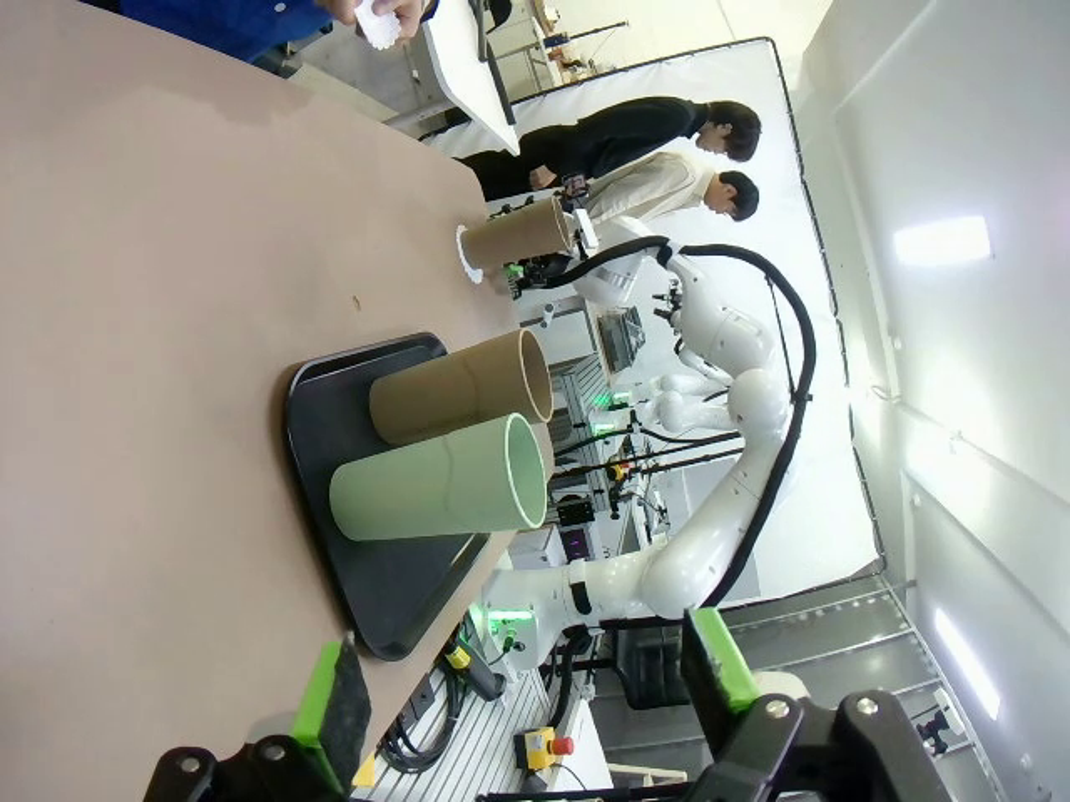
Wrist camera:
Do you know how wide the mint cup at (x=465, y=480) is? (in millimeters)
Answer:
~69 millimeters
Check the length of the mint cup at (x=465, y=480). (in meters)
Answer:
~0.166 meters
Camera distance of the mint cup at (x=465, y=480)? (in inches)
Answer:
~16.0 inches
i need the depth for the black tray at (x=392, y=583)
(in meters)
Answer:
~0.524 meters
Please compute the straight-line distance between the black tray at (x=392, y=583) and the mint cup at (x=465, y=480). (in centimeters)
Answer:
~17.8 centimeters
